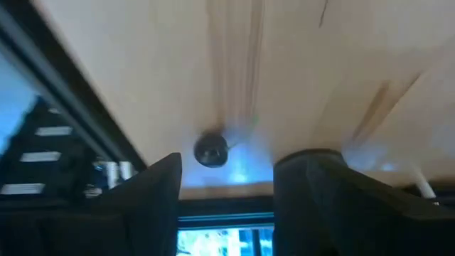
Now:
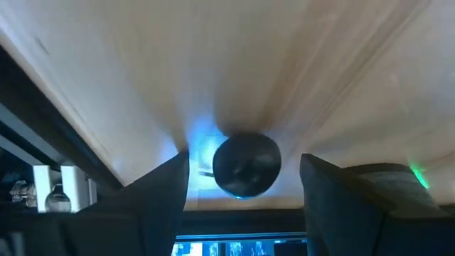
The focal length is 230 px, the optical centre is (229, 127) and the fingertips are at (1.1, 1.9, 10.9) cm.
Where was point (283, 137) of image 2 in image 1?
[237, 133]
